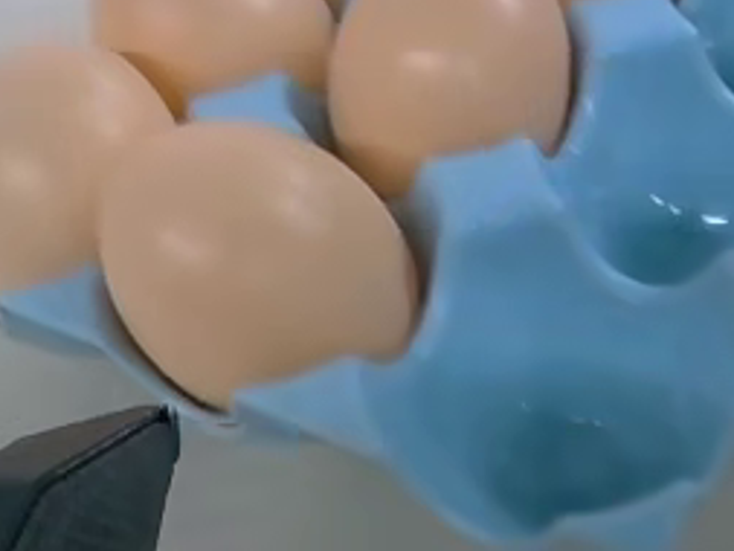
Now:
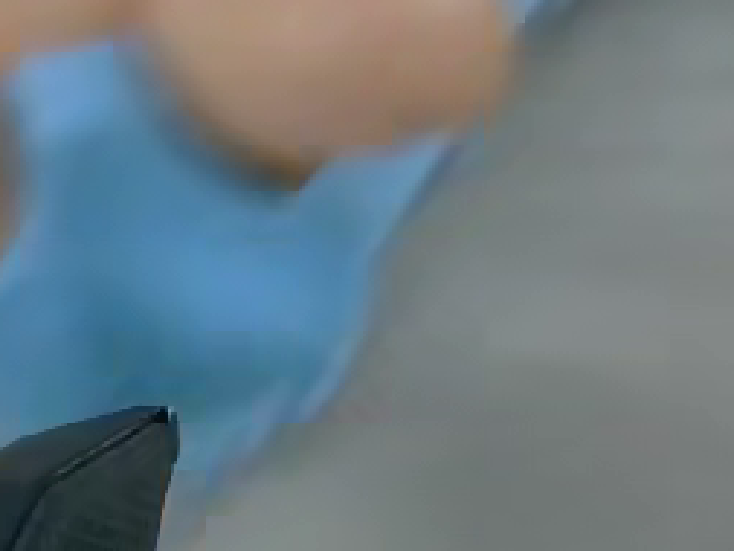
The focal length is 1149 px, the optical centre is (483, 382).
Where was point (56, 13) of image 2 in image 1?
[455, 116]
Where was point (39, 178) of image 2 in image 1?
[452, 267]
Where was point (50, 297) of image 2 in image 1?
[457, 374]
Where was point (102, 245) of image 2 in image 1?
[502, 328]
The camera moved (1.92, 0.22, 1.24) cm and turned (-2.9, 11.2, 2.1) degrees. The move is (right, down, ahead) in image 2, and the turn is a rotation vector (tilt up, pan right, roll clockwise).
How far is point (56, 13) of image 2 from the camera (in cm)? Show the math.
In image 1: (455, 116)
Lens distortion: small
With the camera's turn undone = (455, 116) rotated by (2.9, -11.2, -2.1) degrees = (213, 52)
Disparity in x = 213 − 56 = 157 px
Pixels from centre = 213 − 483 = -270 px
Depth = (focal length × move right − pixels from centre × move ahead) ÷ disparity = (1149 × 1.92 − (-270) × 1.24) ÷ 157 = (2206.08 − (-334.8)) ÷ 157 = 2540.88 ÷ 157 = 16.2 cm
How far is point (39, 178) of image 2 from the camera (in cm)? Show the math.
In image 1: (452, 267)
Lens distortion: small
With the camera's turn undone = (452, 267) rotated by (2.9, -11.2, -2.1) degrees = (217, 210)
Disparity in x = 217 − 39 = 178 px
Pixels from centre = 217 − 483 = -266 px
Depth = (focal length × move right − pixels from centre × move ahead) ÷ disparity = (1149 × 1.92 − (-266) × 1.24) ÷ 178 = (2206.08 − (-329.84)) ÷ 178 = 2535.92 ÷ 178 = 14.2 cm
